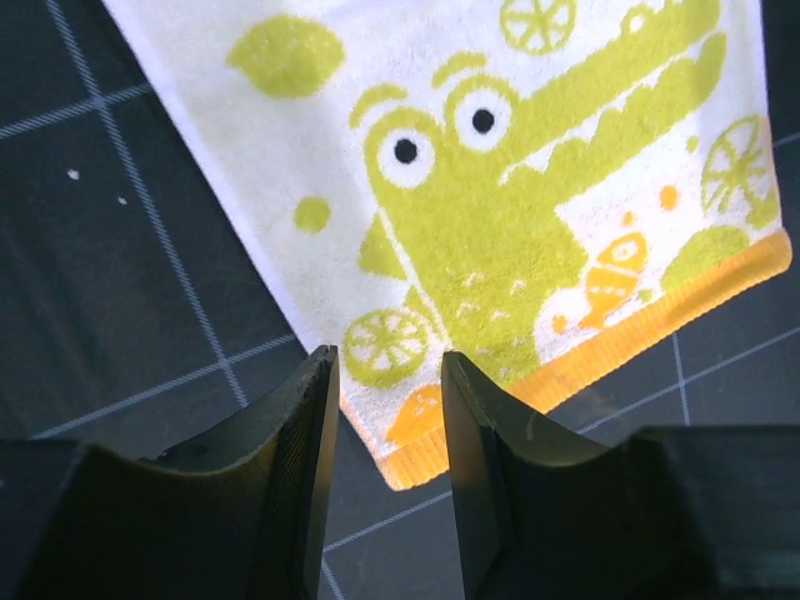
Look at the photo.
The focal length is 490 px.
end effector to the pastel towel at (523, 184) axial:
93 millimetres.
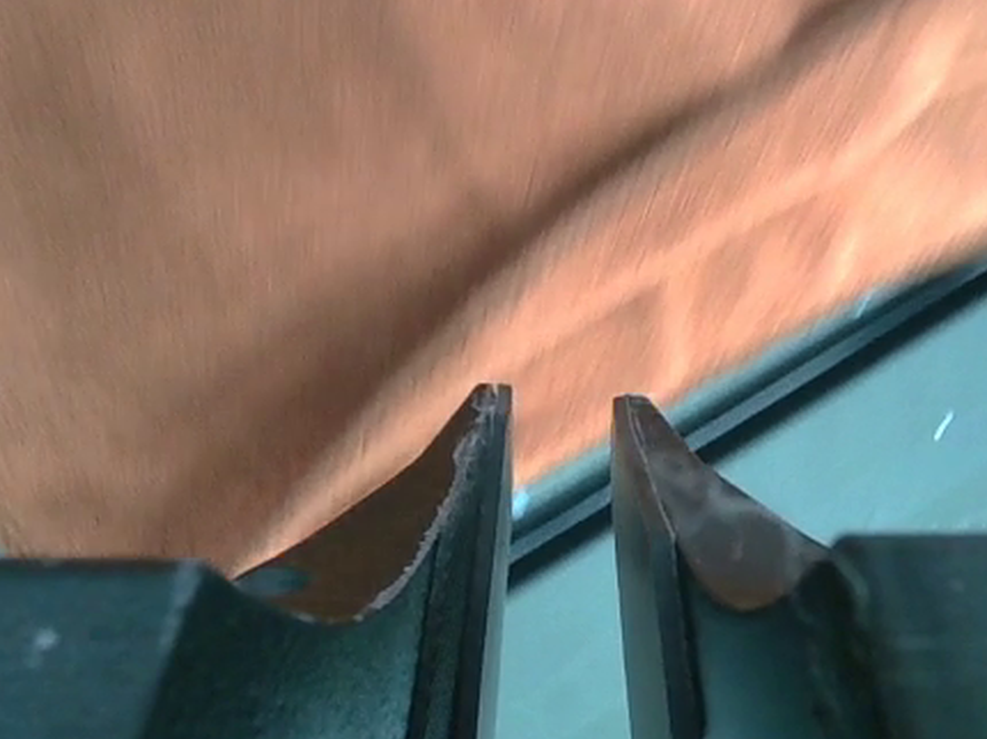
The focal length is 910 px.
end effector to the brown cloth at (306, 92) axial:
57 millimetres.
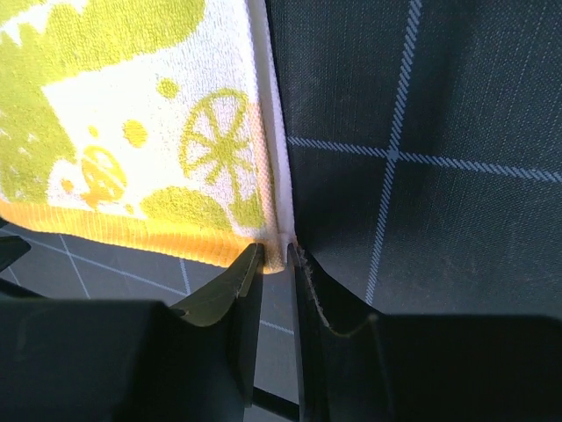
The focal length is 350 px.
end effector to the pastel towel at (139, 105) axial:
42 millimetres.
